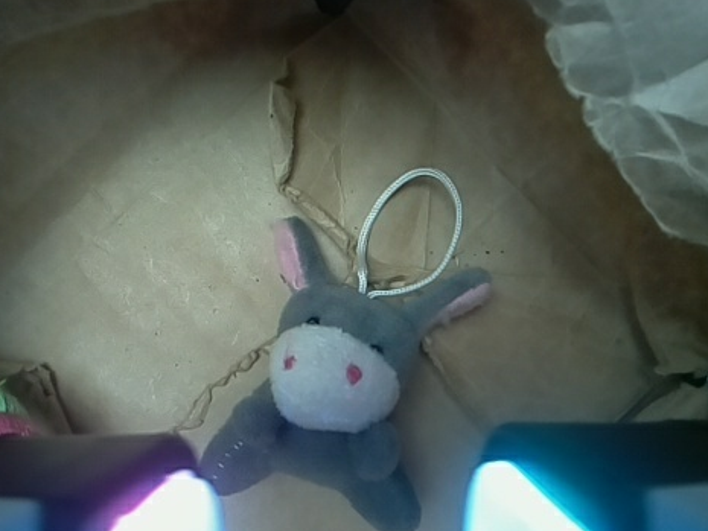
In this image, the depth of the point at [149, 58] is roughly 6 inches.
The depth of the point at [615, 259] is 6 inches.
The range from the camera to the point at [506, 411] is 6 inches.
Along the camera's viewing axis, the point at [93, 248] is 6 inches out.
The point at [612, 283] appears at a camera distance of 6 inches.
